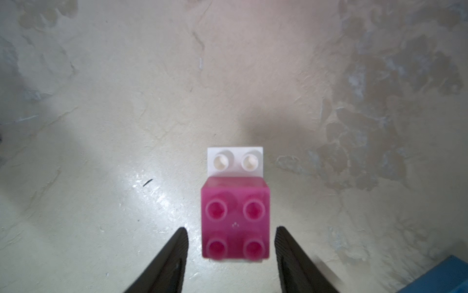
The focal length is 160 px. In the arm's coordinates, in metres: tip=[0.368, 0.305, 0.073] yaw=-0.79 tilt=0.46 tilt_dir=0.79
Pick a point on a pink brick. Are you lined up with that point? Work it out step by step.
Pink brick: pixel (235, 221)
Where the gripper would land: (232, 239)
Gap right in the image: about 0.001 m
Gap up in the image: about 0.020 m
Image right, in the arm's axes = (cos(yaw), sin(yaw)) = (cos(-0.79), sin(-0.79)) = (0.704, -0.710)
Image up, in the arm's axes = (-sin(yaw), cos(yaw)) = (0.710, 0.704)
Move = gap right * image right + gap up * image up = 0.001 * (0.704, -0.710) + 0.020 * (0.710, 0.704) = (0.015, 0.013) m
New position = tip + move = (0.368, 0.305) + (0.015, 0.013) = (0.383, 0.318) m
Distance to move = sqrt(0.015^2 + 0.013^2) = 0.01985 m
Lined up (within 0.02 m)? 0.01985 < 0.02, so yes
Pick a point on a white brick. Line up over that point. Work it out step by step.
White brick: pixel (235, 160)
Where the gripper would land: (232, 239)
Gap right in the image: about 0.002 m
Gap up in the image: about 0.043 m
Image right, in the arm's axes = (cos(yaw), sin(yaw)) = (cos(-0.79), sin(-0.79)) = (0.704, -0.710)
Image up, in the arm's axes = (-sin(yaw), cos(yaw)) = (0.710, 0.704)
Move = gap right * image right + gap up * image up = 0.002 * (0.704, -0.710) + 0.043 * (0.710, 0.704) = (0.032, 0.029) m
New position = tip + move = (0.368, 0.305) + (0.032, 0.029) = (0.400, 0.334) m
Distance to move = sqrt(0.032^2 + 0.029^2) = 0.043 m
Lined up to begin with (within 0.02 m)? 0.043 >= 0.02, so no
